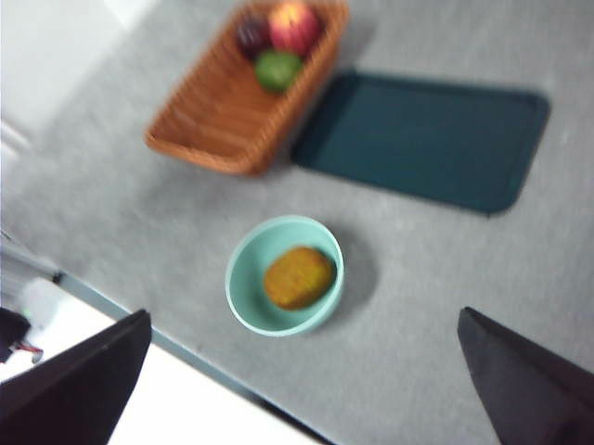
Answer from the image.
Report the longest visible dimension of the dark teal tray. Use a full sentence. The maximum extent of the dark teal tray is roughly 10.2 in.
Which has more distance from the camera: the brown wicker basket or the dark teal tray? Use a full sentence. Given the dark teal tray and the brown wicker basket, the farther one from the lens is the brown wicker basket.
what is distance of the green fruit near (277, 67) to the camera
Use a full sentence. From where the picture was taken, the green fruit near (277, 67) is about 21.1 in away.
